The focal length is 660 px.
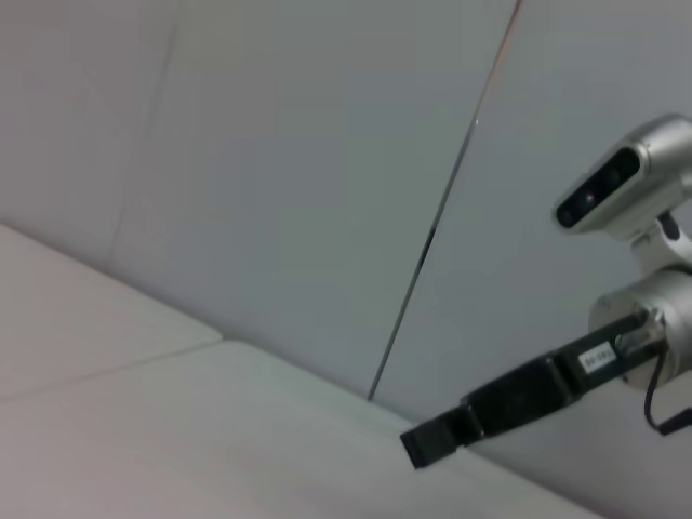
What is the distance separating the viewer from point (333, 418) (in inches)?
25.64

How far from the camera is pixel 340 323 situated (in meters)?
0.754

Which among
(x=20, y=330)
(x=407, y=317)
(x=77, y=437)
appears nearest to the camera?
(x=77, y=437)

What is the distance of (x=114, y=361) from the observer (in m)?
0.598

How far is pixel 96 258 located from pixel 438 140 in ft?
1.508

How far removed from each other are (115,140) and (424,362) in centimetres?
47.3

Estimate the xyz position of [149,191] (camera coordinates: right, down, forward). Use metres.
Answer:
(-0.235, -0.090, 0.825)

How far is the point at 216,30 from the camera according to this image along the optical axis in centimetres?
78.6

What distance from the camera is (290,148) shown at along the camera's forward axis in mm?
765

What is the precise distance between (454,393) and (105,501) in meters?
0.413

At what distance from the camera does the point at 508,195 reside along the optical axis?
0.690 m

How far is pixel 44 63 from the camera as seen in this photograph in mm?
856

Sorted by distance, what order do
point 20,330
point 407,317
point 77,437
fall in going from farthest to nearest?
point 407,317 > point 20,330 > point 77,437

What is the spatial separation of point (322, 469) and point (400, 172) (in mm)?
338

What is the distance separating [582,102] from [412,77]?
17.6 cm

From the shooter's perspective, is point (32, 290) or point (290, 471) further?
point (32, 290)

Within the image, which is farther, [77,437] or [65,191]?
[65,191]

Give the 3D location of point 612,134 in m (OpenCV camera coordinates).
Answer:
(0.271, -0.128, 0.657)

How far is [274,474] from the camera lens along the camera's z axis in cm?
50.3

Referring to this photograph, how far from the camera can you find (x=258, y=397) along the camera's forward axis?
0.636 metres

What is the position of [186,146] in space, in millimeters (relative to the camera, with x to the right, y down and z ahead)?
(-185, -143, 807)

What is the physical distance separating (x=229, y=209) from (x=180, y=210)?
0.222ft
